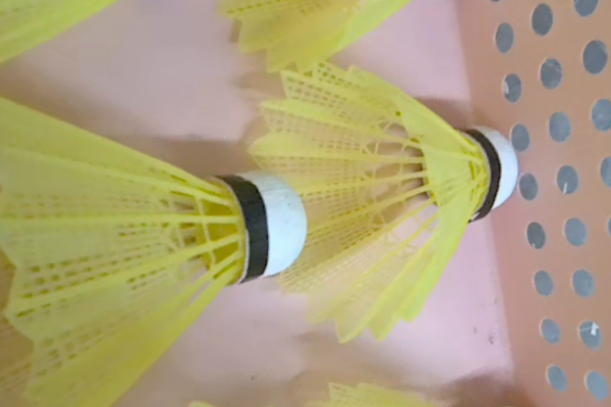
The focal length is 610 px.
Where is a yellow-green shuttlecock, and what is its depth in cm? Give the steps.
Pixel: (397, 177)
Edge pixels: (311, 316), (411, 97)
Size in pixels = sqrt((411 - 311)^2 + (316 - 97)^2) = 241 px
Physical size: about 6.5 cm
Depth = focal length * physical size / size in pixels = 610 * 6.5 / 241 = 16.5 cm
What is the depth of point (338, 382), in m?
0.183
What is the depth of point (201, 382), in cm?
16.3
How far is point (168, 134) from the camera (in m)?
0.158
